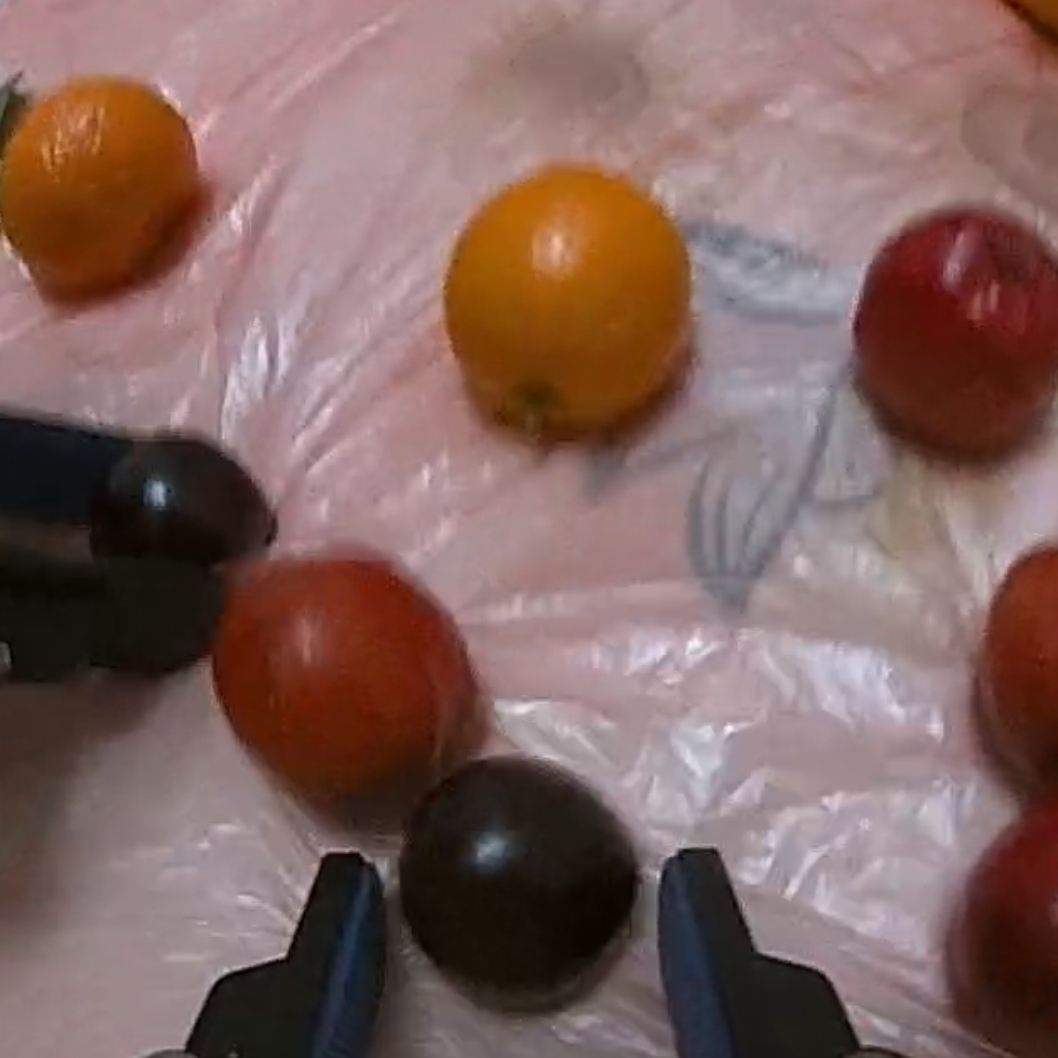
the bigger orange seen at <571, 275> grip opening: 37 millimetres
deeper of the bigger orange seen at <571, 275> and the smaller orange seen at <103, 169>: the smaller orange
